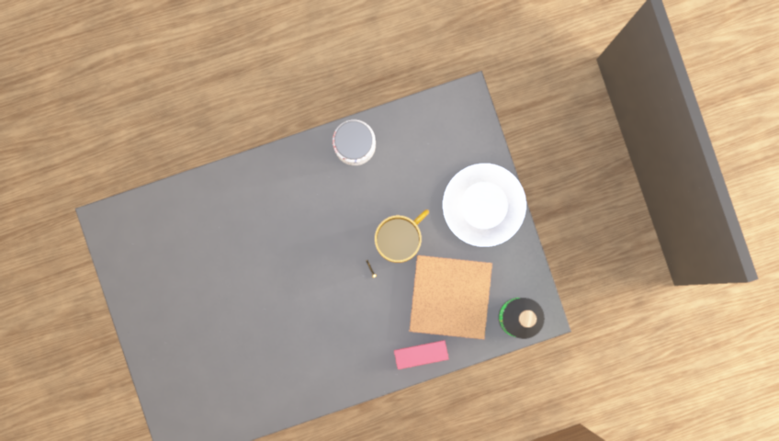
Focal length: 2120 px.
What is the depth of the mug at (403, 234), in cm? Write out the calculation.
Real size ≈ 8.7 cm
Edge pixels: (378, 227), (421, 239)
Apparent size = √((421 - 378)² + (239 - 227)²) = 45 px
Distance = focal length · real size / apparent size = 2120 · 8.7 / 45 = 409.9 cm
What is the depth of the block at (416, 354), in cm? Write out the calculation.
Real size ≈ 9.7 cm
Edge pixels: (396, 359), (446, 349)
Apparent size = √((446 - 396)² + (359 - 349)²) = 51 px
Distance = focal length · real size / apparent size = 2120 · 9.7 / 51 = 403.2 cm
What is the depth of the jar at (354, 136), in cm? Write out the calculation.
Real size ≈ 8.3 cm
Edge pixels: (354, 120), (354, 164)
Apparent size = 164 - 120 = 44 px
Distance = focal length · real size / apparent size = 2120 · 8.3 / 44 = 399.9 cm
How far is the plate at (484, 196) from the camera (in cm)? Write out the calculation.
Real size ≈ 15.7 cm
Edge pixels: (484, 163), (484, 245)
Apparent size = 245 - 163 = 82 px
Distance = focal length · real size / apparent size = 2120 · 15.7 / 82 = 405.9 cm
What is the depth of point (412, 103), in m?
4.10
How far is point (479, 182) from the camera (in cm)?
409.2
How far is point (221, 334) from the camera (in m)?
4.09
